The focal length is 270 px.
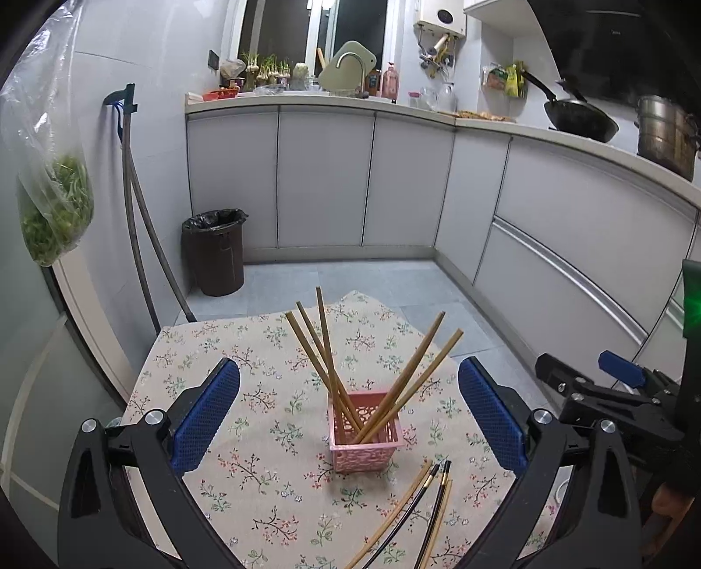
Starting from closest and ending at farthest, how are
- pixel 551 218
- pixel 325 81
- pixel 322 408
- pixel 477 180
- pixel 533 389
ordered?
1. pixel 322 408
2. pixel 551 218
3. pixel 533 389
4. pixel 477 180
5. pixel 325 81

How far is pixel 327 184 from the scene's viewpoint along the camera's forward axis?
3.640 feet

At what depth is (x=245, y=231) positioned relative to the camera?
114.6cm

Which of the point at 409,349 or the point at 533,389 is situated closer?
the point at 409,349

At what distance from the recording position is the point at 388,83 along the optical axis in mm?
1335

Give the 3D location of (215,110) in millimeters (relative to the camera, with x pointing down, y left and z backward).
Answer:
(-711, 549, -821)

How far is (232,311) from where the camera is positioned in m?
0.95

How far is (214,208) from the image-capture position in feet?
3.45

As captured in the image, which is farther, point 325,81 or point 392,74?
point 392,74

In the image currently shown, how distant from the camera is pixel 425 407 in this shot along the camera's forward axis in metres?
0.39

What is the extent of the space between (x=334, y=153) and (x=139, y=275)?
874 millimetres

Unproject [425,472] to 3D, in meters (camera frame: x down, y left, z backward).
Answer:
(0.251, -0.100, -0.290)

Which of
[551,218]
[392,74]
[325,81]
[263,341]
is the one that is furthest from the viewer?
[392,74]

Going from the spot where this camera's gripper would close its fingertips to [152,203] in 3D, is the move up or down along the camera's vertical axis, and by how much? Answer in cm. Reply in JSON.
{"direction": "up", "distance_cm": 29.8}

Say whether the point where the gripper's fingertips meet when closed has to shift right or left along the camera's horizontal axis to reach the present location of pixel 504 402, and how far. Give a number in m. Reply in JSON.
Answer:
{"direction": "right", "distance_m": 0.052}

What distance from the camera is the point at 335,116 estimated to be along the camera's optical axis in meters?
0.95

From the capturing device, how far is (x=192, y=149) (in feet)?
2.90

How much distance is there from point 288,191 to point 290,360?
85.4cm

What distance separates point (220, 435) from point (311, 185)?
3.347ft

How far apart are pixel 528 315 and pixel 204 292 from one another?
124.1 cm

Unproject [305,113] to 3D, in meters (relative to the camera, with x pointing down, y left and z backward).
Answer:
(-0.697, 0.183, -0.922)

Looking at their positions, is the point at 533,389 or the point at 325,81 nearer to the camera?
the point at 533,389

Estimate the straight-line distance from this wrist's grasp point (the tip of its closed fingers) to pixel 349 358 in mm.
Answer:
345

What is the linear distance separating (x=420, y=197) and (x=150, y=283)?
1.19 metres

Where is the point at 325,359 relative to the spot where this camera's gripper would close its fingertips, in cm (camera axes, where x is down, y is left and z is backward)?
(4.3, 2.7, -14.7)

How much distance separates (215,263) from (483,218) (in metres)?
1.07

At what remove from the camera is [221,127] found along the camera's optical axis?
2.853 ft
